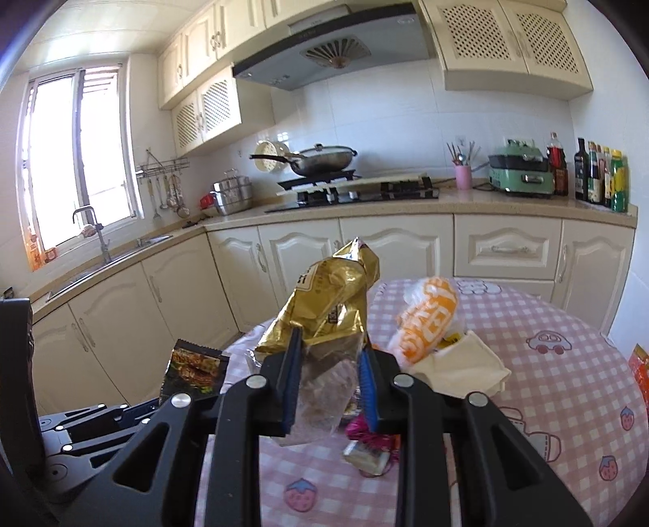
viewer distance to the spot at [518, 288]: 67.5 cm.
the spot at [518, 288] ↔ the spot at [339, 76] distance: 139.9 cm.
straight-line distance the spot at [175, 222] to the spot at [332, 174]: 129.3 cm.
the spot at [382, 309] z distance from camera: 37.4 cm.
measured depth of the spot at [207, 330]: 128.8 cm.
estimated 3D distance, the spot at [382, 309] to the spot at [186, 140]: 183.6 cm.
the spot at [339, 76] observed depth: 113.0 cm.
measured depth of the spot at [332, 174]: 102.5 cm.
